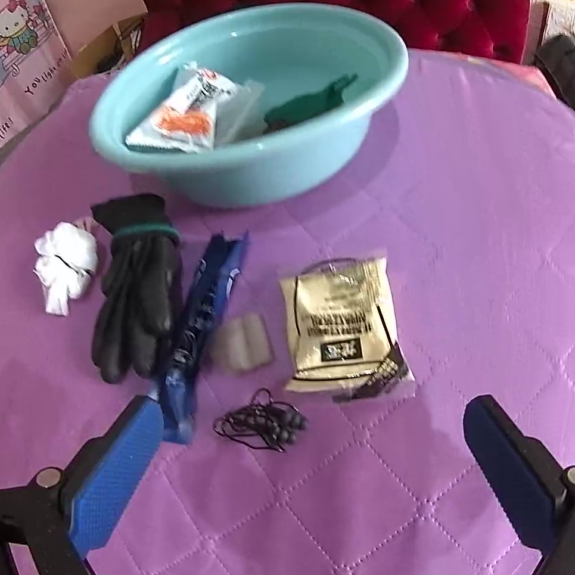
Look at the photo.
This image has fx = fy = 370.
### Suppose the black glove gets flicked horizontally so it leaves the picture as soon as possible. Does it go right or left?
Left

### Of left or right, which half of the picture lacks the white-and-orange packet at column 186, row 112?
Right

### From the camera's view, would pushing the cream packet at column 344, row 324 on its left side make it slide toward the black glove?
No

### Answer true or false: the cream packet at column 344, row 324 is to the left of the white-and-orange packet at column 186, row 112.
False

